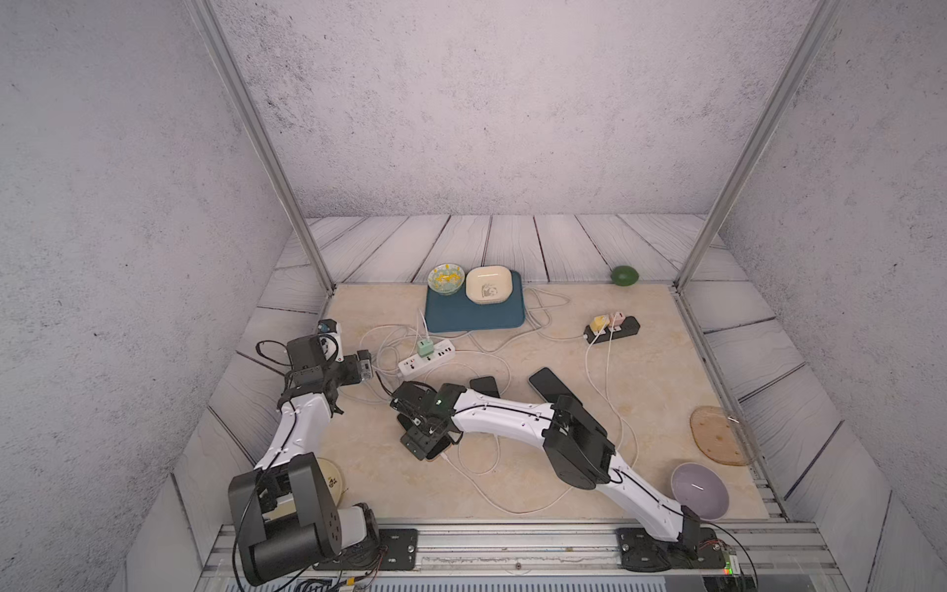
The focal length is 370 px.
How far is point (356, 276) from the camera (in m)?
1.254
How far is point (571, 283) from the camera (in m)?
1.258
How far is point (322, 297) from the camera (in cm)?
126.5
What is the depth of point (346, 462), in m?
0.867
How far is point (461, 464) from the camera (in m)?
0.856
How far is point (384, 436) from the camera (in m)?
0.900
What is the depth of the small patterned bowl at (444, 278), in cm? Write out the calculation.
True span ≈ 11.9 cm
Opposite edges: (426, 278), (463, 278)
Span in the image = 463 - 426 = 37 px
Distance = focal length * true span / span in the image = 370 * 11.9 / 37 = 119.0 cm
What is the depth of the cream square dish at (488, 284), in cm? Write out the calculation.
True span ≈ 15.2 cm
Opposite edges: (464, 284), (512, 284)
Span in the image = 512 - 464 = 48 px
Distance = focal length * true span / span in the image = 370 * 15.2 / 48 = 117.2 cm
